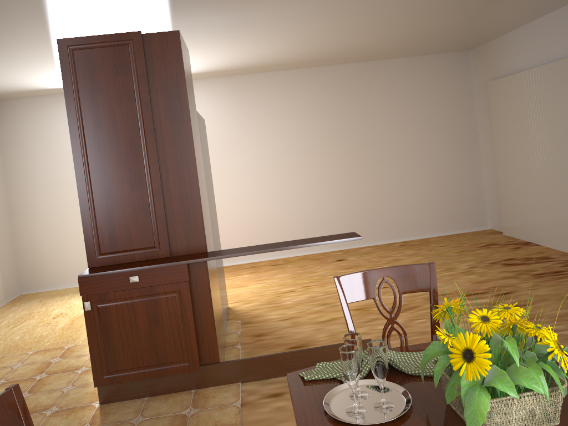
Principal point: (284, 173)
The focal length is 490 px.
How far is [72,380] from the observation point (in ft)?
10.9

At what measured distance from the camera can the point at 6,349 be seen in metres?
4.16

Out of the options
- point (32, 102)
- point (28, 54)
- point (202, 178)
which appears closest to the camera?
point (202, 178)

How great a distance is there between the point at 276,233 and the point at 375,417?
17.9ft

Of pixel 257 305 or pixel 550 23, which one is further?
pixel 550 23

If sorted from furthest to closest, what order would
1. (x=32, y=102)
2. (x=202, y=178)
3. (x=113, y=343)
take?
(x=32, y=102) > (x=202, y=178) > (x=113, y=343)

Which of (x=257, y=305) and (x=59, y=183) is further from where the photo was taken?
(x=59, y=183)

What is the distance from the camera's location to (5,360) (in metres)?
3.85

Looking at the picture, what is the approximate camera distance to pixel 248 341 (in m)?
3.67

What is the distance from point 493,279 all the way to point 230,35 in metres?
3.23

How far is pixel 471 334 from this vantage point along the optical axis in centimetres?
93

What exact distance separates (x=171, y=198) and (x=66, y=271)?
398 centimetres

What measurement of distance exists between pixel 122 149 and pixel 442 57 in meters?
5.00

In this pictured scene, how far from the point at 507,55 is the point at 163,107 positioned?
14.8 ft

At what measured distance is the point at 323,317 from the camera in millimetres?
4004

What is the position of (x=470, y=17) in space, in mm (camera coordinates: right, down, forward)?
(1803, -1510, 4737)

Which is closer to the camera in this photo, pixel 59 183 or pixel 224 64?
pixel 224 64

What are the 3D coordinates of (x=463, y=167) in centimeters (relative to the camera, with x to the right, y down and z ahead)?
(246, -8, 670)

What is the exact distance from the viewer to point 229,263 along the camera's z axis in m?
6.45

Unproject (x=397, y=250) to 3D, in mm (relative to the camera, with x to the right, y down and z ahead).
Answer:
(1412, 954, 6103)

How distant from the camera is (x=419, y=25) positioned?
189 inches

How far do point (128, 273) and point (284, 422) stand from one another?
1.19m

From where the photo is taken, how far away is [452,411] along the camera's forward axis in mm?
1058
